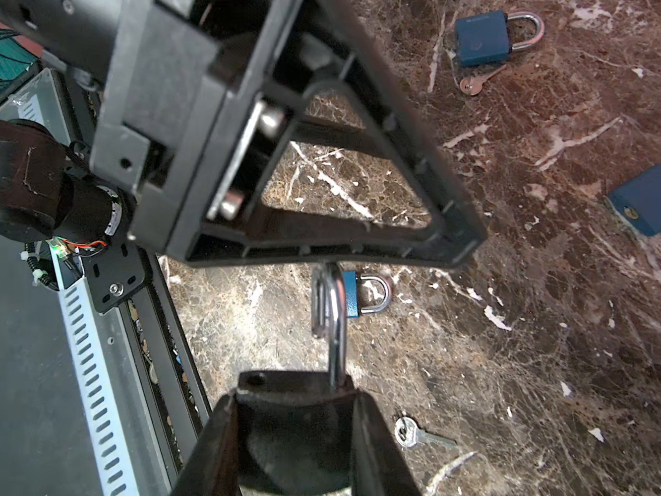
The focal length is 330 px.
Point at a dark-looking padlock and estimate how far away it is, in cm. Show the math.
Location: (481, 33)
Edge pixels: (494, 11), (504, 60)
Size in the image = sqrt((504 - 494)^2 + (60 - 11)^2) = 50 px
Physical size ≈ 4.5 cm
Distance = focal length * physical size / size in the image = 330 * 4.5 / 50 = 29.7 cm
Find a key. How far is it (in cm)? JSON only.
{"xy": [408, 432], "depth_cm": 25.6}
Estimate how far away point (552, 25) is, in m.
0.301
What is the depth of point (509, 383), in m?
0.245
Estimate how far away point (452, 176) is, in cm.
7.9
